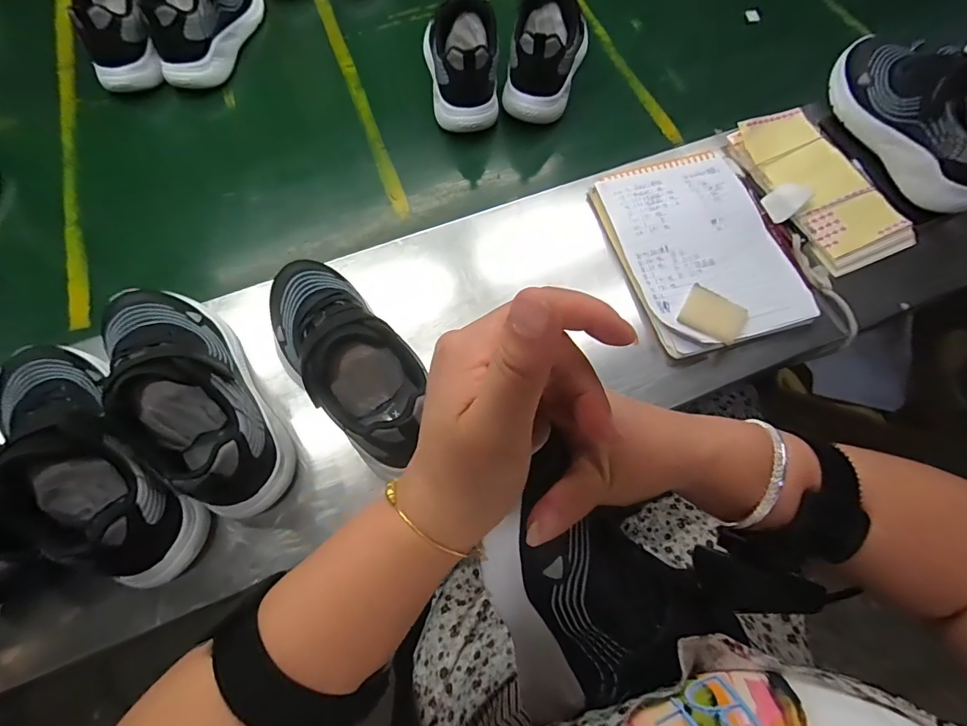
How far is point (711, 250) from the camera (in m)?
0.446
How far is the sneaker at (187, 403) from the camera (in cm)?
35.7
